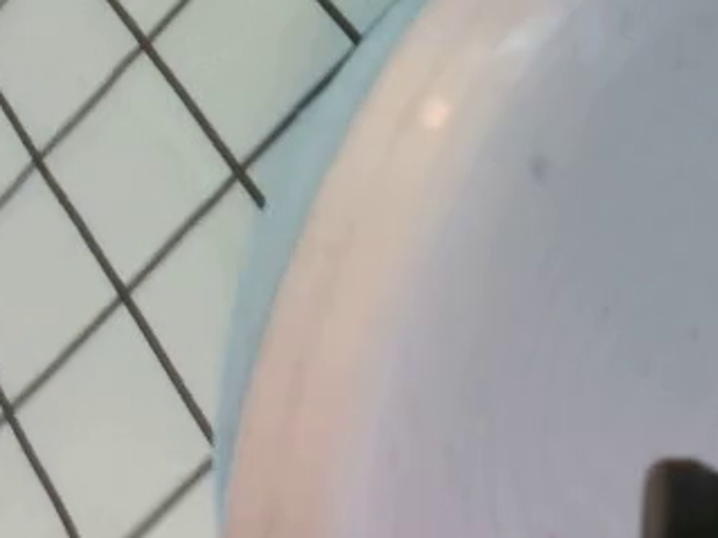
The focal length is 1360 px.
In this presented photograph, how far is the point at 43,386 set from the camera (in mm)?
372

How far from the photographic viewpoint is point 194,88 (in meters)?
0.360

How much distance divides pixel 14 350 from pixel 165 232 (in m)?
0.056

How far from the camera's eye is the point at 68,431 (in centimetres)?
36.4

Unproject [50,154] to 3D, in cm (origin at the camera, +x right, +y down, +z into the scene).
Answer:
(-8.6, -3.2, 38.5)

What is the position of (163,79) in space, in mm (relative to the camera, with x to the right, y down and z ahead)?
(-53, -51, 367)

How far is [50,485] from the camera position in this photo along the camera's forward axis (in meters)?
0.365

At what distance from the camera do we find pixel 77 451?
0.361 m

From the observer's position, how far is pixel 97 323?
36.7 cm

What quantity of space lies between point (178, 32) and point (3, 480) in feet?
0.420

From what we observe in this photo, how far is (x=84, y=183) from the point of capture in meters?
0.377

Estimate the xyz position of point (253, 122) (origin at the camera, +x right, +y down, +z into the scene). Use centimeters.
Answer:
(-2.7, -3.8, 34.8)

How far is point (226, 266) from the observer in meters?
0.347

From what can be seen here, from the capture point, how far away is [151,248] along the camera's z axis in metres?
0.361
